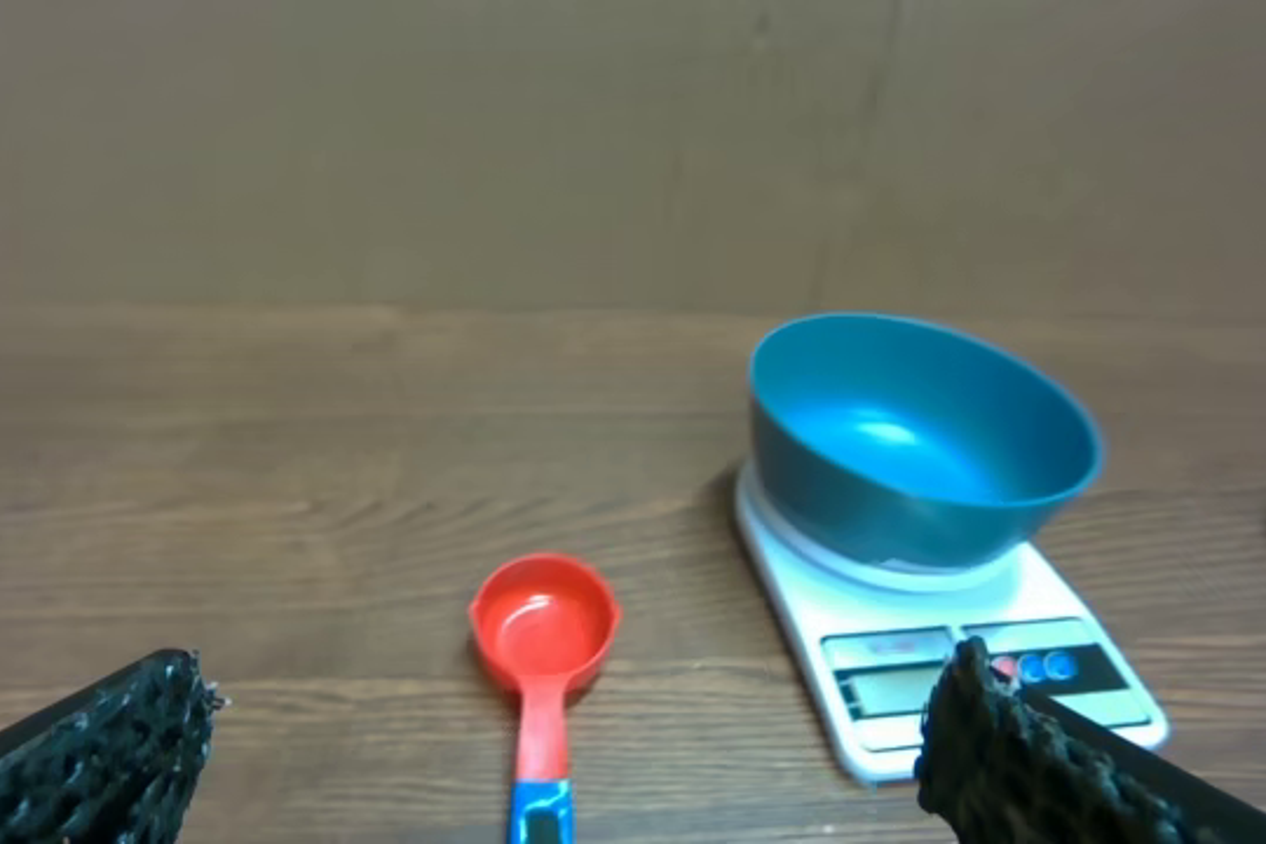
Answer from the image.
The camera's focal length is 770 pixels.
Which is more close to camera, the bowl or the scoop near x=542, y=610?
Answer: The scoop, it seems.
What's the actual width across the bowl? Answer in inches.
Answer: Probably around 6.4 inches.
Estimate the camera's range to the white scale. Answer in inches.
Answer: It's roughly 14.2 inches from the lens.
